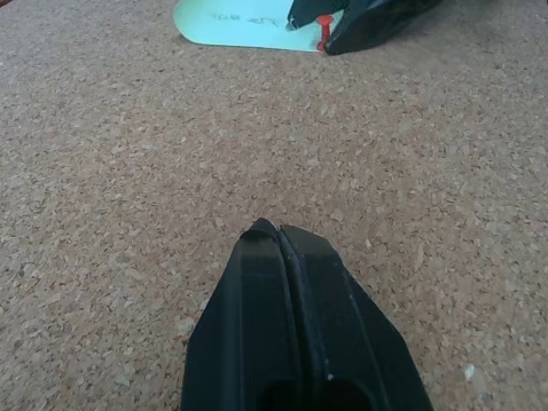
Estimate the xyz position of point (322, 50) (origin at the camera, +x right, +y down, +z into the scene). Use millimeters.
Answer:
(19, -60, 176)

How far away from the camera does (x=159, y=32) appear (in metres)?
0.192

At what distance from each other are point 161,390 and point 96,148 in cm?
8.2

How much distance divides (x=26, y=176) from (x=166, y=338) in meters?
0.073

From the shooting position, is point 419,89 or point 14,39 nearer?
point 419,89

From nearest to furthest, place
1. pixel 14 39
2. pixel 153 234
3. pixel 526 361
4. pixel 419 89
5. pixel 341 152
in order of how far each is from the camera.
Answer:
pixel 526 361 < pixel 153 234 < pixel 341 152 < pixel 419 89 < pixel 14 39

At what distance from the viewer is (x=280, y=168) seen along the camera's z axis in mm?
130

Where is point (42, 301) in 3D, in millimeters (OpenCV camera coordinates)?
(-54, 22, 101)

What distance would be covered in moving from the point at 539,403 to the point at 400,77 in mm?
111

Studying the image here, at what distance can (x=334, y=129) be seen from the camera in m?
0.142

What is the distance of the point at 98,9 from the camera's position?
21.2cm

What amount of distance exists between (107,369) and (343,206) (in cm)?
6.9

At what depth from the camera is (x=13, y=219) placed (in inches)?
4.67

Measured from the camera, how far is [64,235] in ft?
0.374

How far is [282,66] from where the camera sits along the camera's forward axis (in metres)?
0.169

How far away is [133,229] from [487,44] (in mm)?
149

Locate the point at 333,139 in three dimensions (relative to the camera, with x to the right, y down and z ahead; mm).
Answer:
(18, -20, 139)

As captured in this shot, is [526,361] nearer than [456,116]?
Yes

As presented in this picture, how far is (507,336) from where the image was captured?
9.5cm

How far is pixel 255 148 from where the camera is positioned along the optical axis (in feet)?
0.448

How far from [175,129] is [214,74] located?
0.035 meters

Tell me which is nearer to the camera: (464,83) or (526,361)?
(526,361)

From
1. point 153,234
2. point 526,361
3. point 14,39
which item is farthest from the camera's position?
point 14,39
